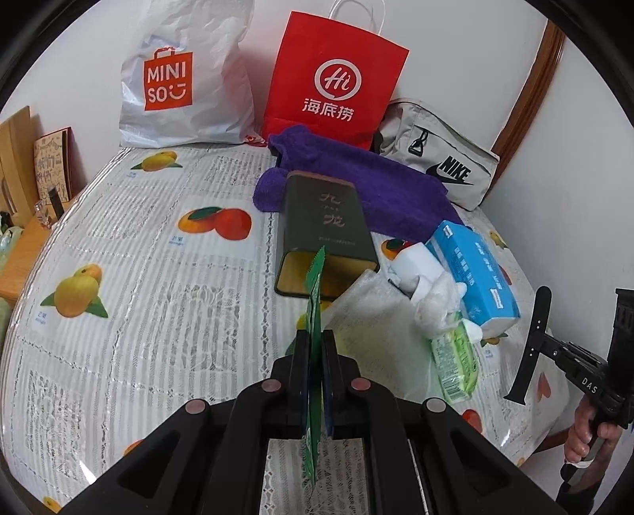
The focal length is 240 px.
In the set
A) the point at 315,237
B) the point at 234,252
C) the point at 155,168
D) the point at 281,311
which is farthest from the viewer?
the point at 155,168

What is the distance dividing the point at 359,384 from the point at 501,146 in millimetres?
890

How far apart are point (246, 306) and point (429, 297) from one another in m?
0.155

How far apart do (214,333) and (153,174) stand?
0.264m

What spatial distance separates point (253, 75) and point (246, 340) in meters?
0.519

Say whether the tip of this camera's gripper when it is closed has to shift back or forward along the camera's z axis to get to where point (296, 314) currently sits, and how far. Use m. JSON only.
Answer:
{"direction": "forward", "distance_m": 0.082}

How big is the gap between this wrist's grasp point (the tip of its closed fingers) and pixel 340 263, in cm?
7.6

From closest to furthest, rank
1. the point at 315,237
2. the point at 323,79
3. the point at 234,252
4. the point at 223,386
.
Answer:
the point at 223,386 < the point at 315,237 < the point at 234,252 < the point at 323,79

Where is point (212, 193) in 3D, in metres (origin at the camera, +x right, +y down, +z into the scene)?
(-0.128, -0.104, 0.280)

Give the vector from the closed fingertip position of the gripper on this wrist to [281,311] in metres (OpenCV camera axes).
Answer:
(-0.028, -0.003, 0.080)

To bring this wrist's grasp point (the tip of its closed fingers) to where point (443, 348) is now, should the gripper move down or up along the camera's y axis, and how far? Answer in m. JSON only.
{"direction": "down", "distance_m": 0.023}

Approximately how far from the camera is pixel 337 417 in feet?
0.214

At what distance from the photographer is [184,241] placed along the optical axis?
0.224m

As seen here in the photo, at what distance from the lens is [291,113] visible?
0.381m

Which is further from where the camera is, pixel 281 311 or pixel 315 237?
pixel 281 311

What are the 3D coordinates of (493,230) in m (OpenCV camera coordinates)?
(0.493, -0.122, 0.522)

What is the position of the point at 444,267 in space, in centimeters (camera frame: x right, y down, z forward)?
(17.6, -1.0, 29.3)

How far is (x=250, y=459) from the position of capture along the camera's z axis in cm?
4.5

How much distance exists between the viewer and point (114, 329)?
0.485 feet

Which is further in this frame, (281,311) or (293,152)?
(293,152)

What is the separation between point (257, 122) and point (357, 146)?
0.210 meters

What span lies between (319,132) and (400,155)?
0.176 m

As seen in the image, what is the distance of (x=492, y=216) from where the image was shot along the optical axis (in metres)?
0.656

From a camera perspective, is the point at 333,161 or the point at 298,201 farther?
the point at 333,161

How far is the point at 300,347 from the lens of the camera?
0.101 m

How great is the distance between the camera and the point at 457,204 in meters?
0.518

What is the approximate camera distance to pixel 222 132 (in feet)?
1.090
